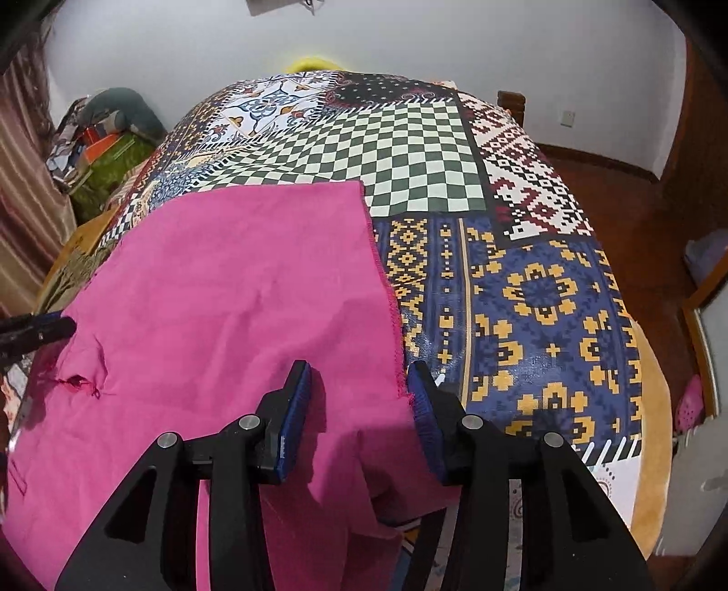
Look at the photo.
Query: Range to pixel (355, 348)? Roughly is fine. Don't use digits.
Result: five inches
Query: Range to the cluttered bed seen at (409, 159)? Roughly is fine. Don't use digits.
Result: nine inches
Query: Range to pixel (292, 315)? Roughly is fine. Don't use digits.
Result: five inches
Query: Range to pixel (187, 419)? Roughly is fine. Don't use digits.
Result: four inches
